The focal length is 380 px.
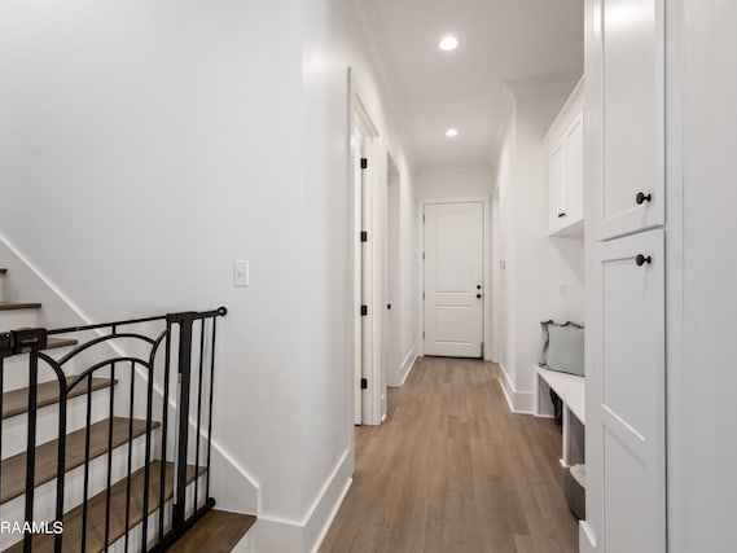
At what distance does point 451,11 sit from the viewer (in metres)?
2.50

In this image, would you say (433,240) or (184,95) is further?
(433,240)

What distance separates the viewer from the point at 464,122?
168 inches

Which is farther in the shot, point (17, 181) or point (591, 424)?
point (17, 181)

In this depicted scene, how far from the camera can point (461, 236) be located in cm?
571

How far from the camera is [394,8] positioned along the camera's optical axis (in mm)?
2484

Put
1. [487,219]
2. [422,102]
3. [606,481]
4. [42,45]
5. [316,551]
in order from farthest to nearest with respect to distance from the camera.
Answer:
[487,219], [422,102], [42,45], [316,551], [606,481]

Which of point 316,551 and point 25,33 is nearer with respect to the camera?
point 316,551

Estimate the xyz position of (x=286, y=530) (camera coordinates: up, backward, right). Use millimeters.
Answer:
(-1043, -1552, -336)

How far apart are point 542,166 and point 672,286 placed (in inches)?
109

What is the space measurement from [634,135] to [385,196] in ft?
7.50

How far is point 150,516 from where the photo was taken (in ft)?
4.71

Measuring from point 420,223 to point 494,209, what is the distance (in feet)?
3.54

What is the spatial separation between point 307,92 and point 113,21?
3.56 feet

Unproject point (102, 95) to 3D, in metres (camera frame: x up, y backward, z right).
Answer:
(0.88, -1.82, -1.29)

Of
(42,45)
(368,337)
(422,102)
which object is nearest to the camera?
(42,45)

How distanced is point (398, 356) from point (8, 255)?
3.35m

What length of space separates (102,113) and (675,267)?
2357mm

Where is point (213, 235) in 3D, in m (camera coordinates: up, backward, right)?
(0.18, -1.64, -0.68)

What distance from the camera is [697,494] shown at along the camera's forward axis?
879mm

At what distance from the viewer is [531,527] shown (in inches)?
71.5

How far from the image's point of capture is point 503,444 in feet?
9.05

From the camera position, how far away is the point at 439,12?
2.51 m
